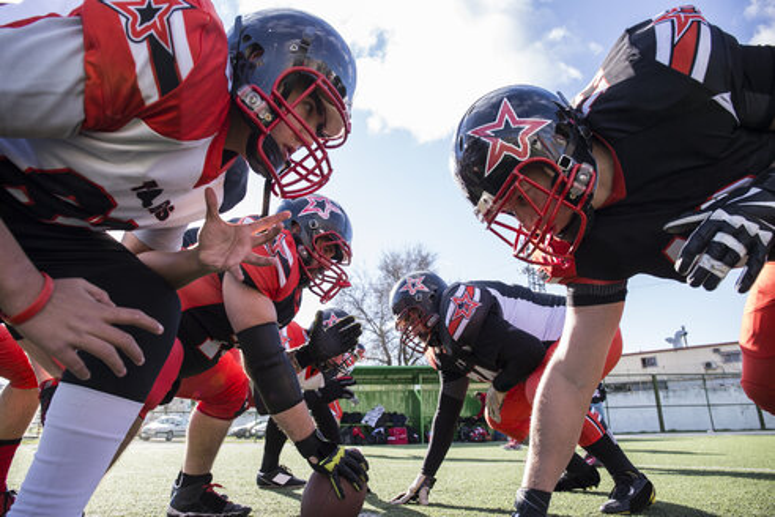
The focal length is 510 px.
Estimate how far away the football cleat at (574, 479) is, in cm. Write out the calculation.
Endpoints: (554, 489), (600, 477)
Real span ≈ 37.9 cm
Span in the image = √((600 − 554)² + (489 − 477)²) = 48 px
Depth = focal length × real span / span in the image = 510 × 37.9 / 48 = 402.7 cm
